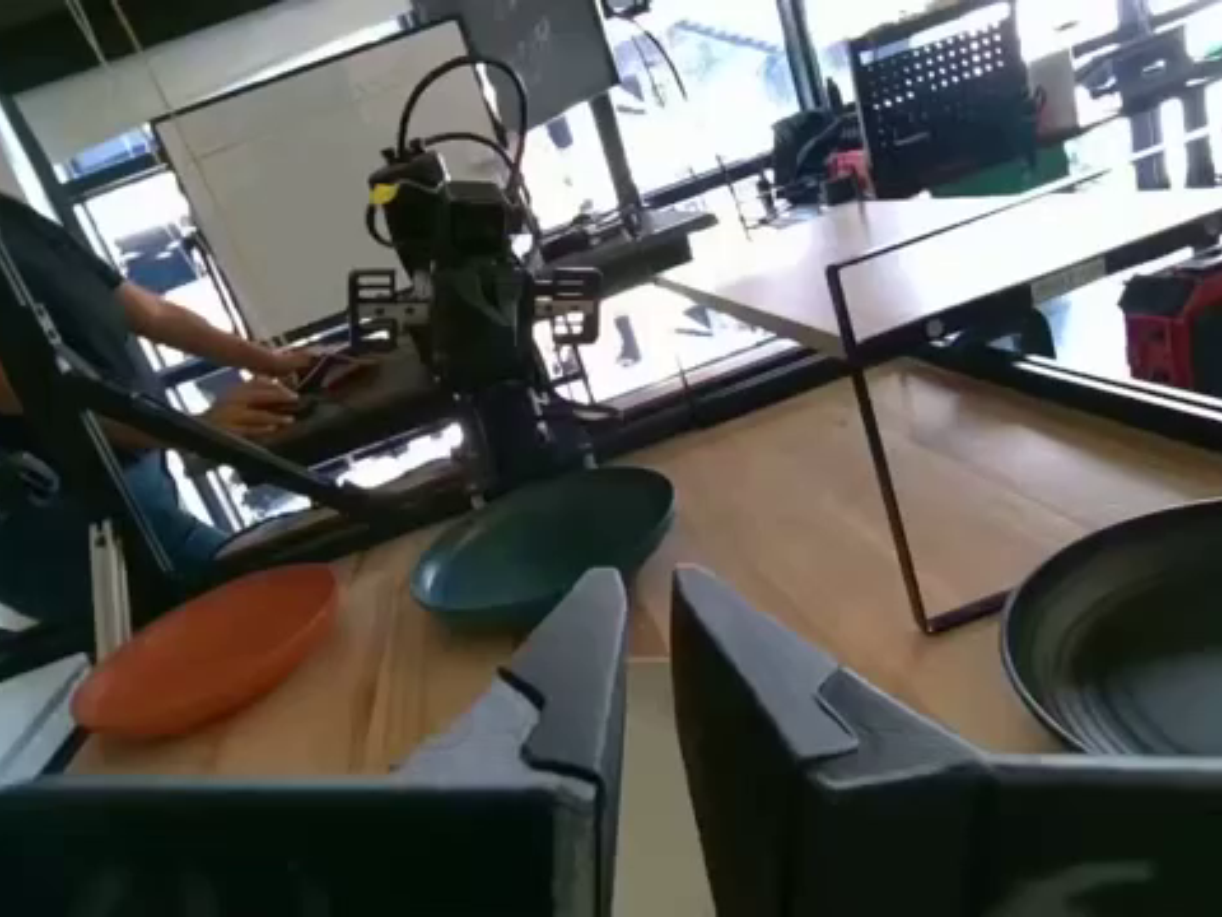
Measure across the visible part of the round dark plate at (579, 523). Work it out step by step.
Physical size ~ 19.1 cm
Edges: (429, 608), (670, 481)
Size in pixels = sqrt((670 - 429)**2 + (608 - 481)**2) = 272 px
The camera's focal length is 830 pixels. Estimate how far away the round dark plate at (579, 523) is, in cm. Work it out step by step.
Distance from the camera = focal length * physical size / size in pixels = 830 * 19.1 / 272 = 58.3 cm
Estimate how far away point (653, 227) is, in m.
1.136
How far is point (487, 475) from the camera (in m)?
0.740
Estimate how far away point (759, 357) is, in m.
0.849
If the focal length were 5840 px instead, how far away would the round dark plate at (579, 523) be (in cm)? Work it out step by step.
Distance from the camera = focal length * physical size / size in pixels = 5840 * 19.1 / 272 = 410.1 cm
